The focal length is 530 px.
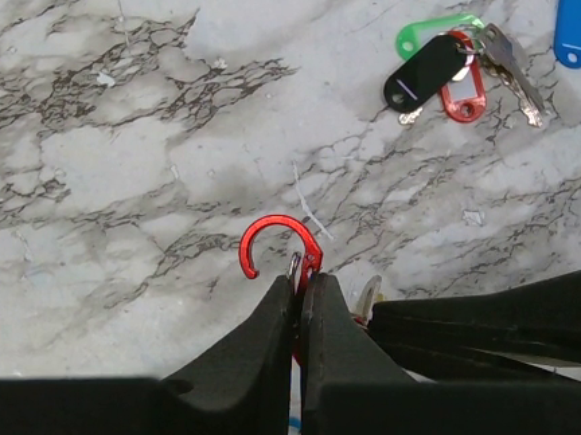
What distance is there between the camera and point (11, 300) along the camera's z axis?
9.45 inches

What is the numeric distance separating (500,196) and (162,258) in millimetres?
168

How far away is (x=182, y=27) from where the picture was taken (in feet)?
0.878

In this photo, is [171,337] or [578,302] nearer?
[578,302]

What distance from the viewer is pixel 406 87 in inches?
10.30

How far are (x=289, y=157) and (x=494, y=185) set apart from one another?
0.341ft

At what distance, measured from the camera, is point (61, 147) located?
0.254 meters

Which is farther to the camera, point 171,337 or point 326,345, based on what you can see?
point 171,337

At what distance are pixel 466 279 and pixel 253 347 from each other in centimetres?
18.3

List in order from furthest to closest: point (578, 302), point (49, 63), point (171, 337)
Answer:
point (49, 63)
point (171, 337)
point (578, 302)

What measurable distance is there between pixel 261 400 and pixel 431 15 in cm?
25.9

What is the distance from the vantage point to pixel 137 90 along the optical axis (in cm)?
26.1

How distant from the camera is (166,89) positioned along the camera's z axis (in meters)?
0.261

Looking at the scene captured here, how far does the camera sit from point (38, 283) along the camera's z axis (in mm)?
242

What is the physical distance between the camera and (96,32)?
265 mm

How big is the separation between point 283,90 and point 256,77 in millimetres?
15

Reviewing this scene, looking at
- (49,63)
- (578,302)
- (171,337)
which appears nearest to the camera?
(578,302)

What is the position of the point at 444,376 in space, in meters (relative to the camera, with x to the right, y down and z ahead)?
(0.033, 0.034, 0.109)

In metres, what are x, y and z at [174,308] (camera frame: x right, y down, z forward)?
(-0.052, 0.041, 0.242)

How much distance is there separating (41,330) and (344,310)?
17.7cm

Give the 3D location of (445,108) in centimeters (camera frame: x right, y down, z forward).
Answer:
(7.9, -5.6, 26.4)

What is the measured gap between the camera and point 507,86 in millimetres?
270

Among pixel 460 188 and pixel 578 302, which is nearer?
pixel 578 302
